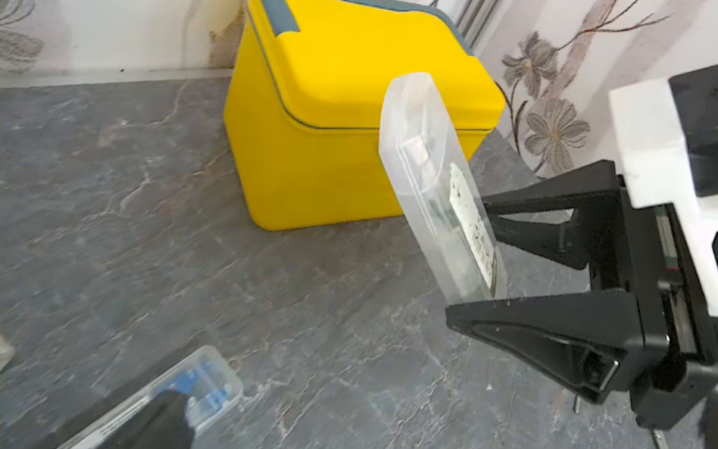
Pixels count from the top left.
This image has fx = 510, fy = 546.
(1) How far from the camera would you say pixel column 705, row 116 is?
Solution: Roughly 129 mm from the viewpoint.
(2) How far from the camera would you say pixel column 524, row 69 is?
Solution: Roughly 708 mm from the viewpoint.
(3) How far from the camera would you say pixel column 554, row 226 is?
Solution: Roughly 252 mm from the viewpoint.
